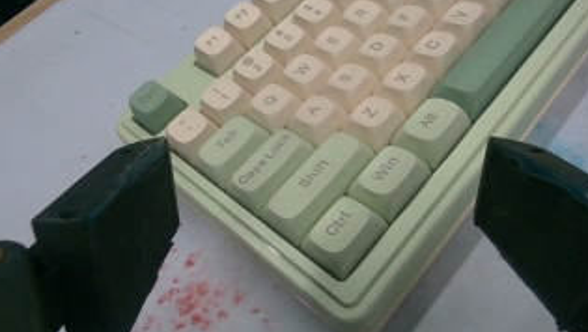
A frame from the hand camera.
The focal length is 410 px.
- Would you say the keyboard seen at [331, 122] sits under 0.2 m away from the camera?
A. No B. Yes
- B.
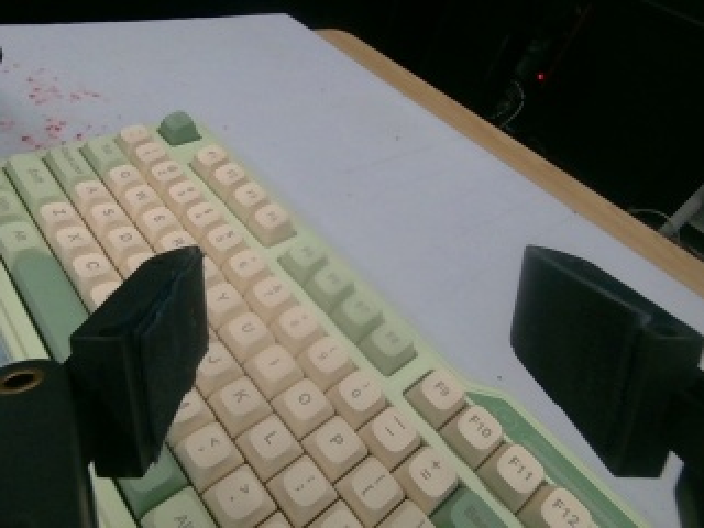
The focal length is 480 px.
- Would you say the keyboard seen at [262, 331] sits under 0.1 m away from the camera?
A. No B. Yes
- A.
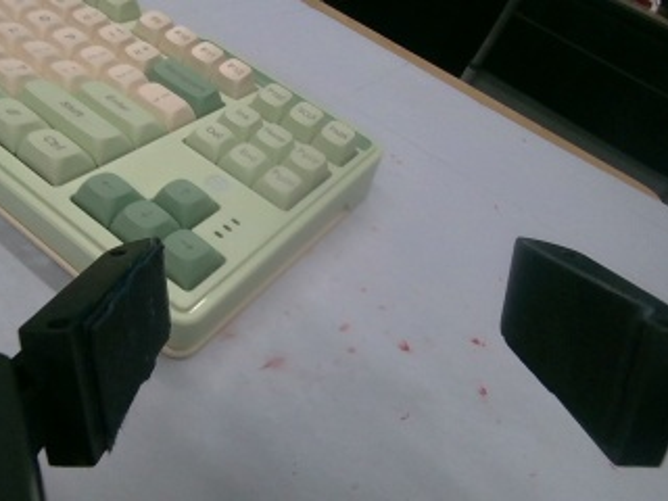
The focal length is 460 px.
- Would you say the arrow keys seen at [151, 224] sits under 0.06 m away from the camera?
A. No B. Yes
- A.
